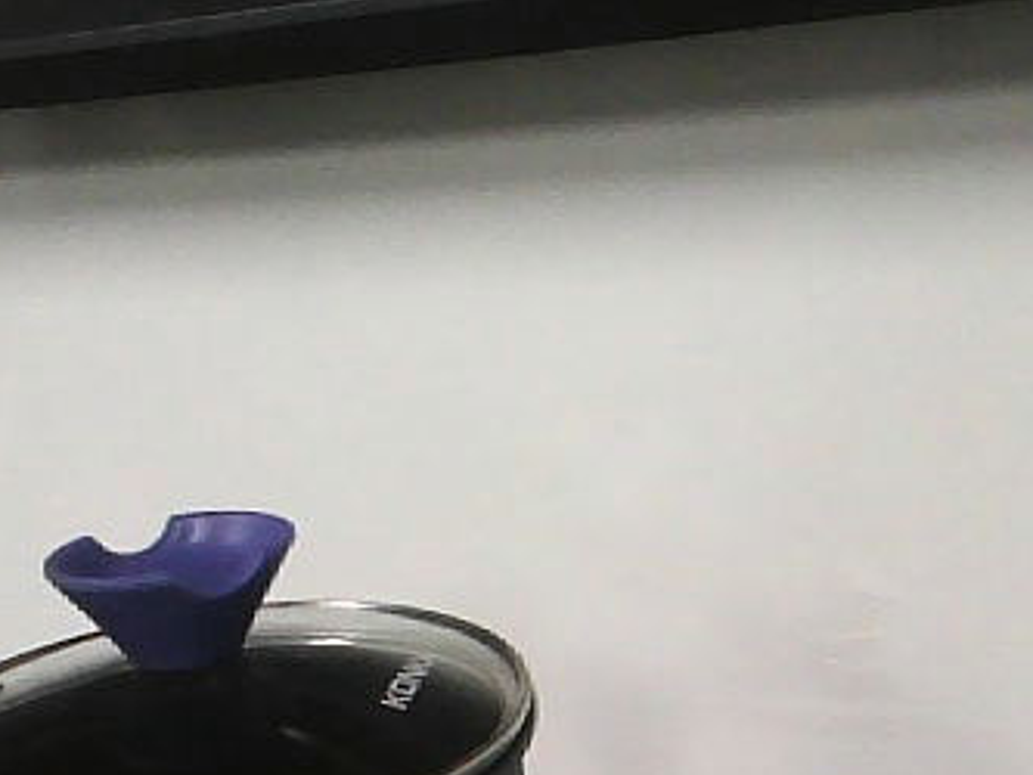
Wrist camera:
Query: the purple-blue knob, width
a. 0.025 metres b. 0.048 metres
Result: b
